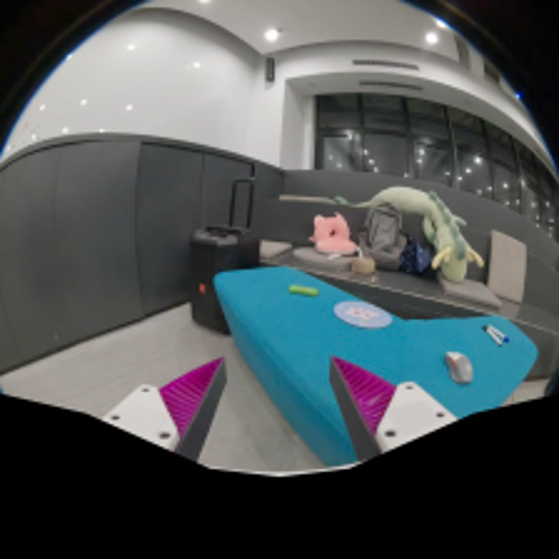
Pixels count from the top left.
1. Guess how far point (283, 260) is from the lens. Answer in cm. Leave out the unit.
136.4
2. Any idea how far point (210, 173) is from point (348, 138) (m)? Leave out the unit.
2.257
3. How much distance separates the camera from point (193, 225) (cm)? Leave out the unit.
144.3
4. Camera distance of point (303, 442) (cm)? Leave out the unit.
61.7
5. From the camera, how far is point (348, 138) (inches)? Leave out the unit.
101.4
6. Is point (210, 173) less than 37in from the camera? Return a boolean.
false
